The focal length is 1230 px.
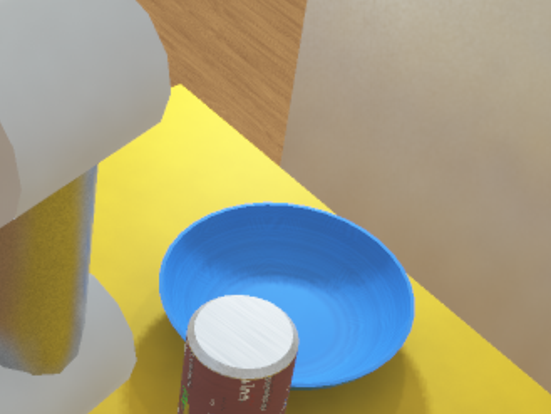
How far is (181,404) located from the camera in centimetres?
74.7

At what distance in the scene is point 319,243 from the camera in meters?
0.935

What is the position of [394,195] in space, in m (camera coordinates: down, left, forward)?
(-0.011, -0.114, 1.182)

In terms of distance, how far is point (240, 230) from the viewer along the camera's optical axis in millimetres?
928

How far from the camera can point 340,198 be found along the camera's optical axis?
1.249m

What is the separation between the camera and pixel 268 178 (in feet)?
3.340

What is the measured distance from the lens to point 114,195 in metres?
0.978

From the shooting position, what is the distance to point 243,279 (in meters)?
0.919

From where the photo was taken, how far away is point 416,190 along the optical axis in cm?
115.5

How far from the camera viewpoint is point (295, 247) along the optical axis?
0.936 meters
